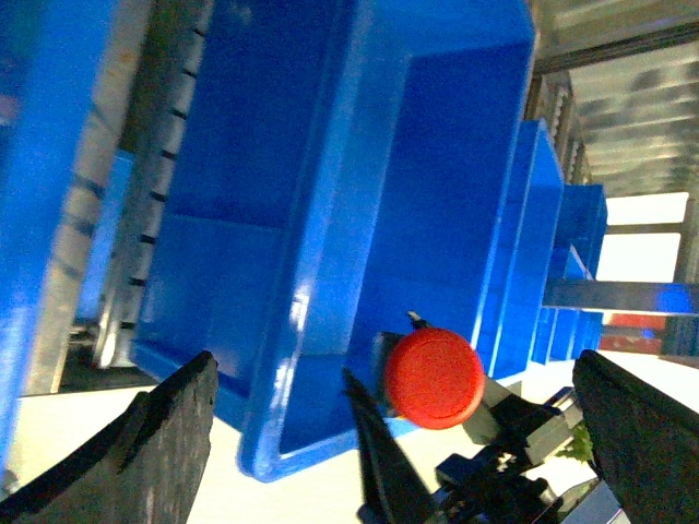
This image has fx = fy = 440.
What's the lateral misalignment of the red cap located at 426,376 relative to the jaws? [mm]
Right by 29 millimetres.
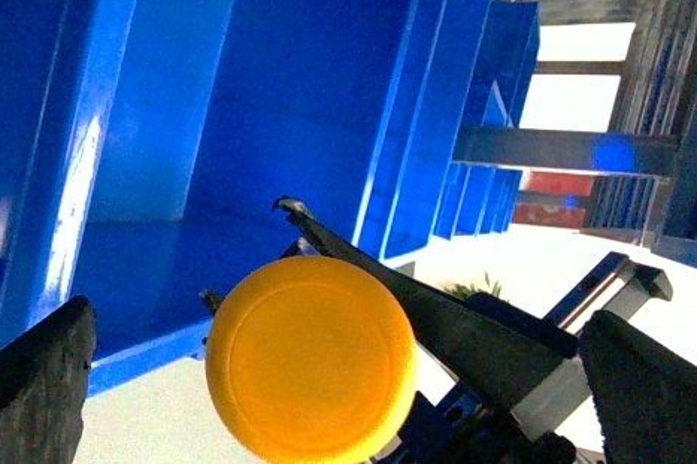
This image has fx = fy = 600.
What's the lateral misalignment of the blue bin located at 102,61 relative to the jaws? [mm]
Left by 66 millimetres.
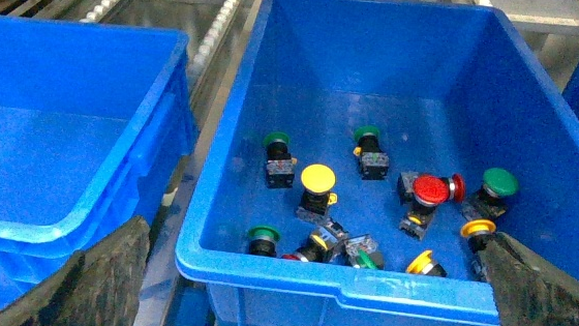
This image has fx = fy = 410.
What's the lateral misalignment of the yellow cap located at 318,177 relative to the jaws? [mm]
Right by 43 millimetres.
